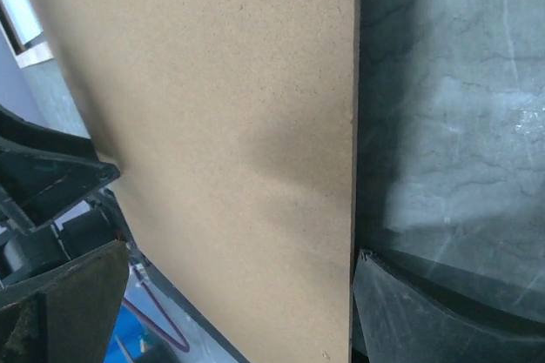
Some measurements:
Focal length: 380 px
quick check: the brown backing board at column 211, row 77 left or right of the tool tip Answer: left
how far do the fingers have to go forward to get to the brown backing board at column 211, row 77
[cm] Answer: about 5.3cm
